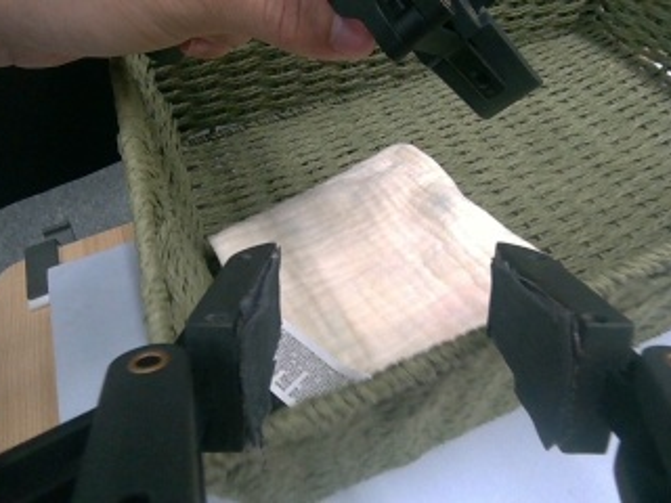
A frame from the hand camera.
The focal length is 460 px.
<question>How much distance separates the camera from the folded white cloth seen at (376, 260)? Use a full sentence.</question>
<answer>Relative to the camera, the folded white cloth seen at (376, 260) sits at a depth of 24.0 cm.</answer>
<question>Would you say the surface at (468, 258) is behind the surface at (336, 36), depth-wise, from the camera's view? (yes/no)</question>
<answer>yes</answer>
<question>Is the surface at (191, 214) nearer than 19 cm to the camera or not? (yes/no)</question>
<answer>no</answer>
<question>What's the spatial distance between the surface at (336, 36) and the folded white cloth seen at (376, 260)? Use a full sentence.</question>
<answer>In the real scene, the surface at (336, 36) and the folded white cloth seen at (376, 260) are separated by 11.9 cm, point to point.</answer>
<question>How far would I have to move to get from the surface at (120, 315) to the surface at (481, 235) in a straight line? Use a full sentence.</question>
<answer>The direct distance between the surface at (120, 315) and the surface at (481, 235) works out to 20.3 cm.</answer>
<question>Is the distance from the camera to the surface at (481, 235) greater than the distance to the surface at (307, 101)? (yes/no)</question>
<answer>no</answer>
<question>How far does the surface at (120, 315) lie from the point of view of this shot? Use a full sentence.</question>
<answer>Relative to the camera, the surface at (120, 315) sits at a depth of 26.0 cm.</answer>
